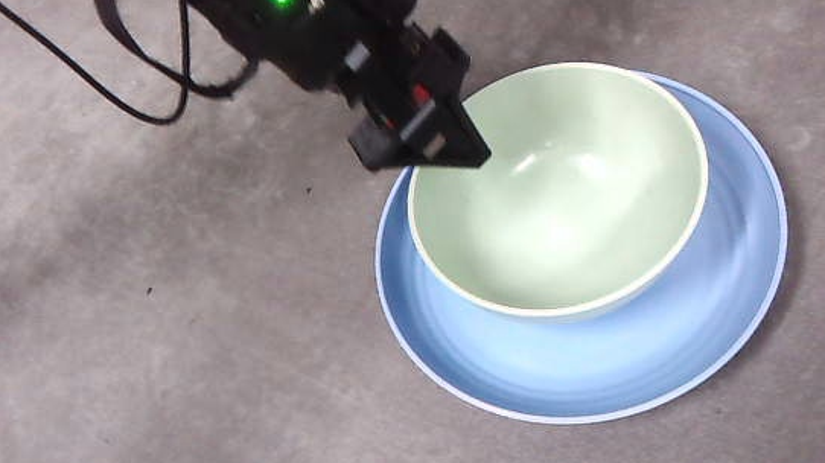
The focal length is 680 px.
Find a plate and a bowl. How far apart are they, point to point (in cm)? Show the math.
Plate: pixel (720, 306), depth ≈ 33.0 cm
Bowl: pixel (553, 183), depth ≈ 38.7 cm
Difference across the image ≈ 9.8 cm
Depth difference = 38.7 - 33.0 = 5.7 cm
Total distance = √(difference across the image² + depth difference²) = √(9.8² + 5.7²) = 11.3 cm
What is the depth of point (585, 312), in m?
0.311
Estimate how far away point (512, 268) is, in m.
0.374
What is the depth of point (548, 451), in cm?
33.5
